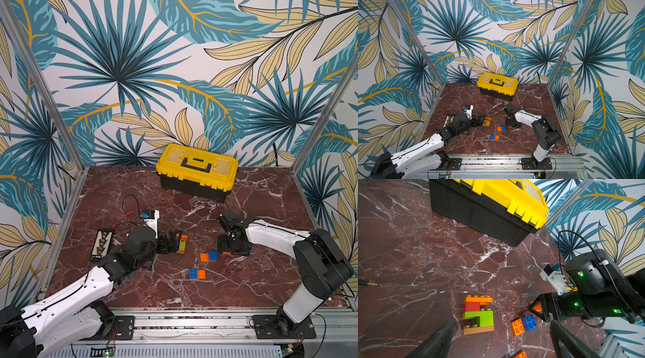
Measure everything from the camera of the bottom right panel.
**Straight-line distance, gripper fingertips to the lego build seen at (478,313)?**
About 5.6 in.

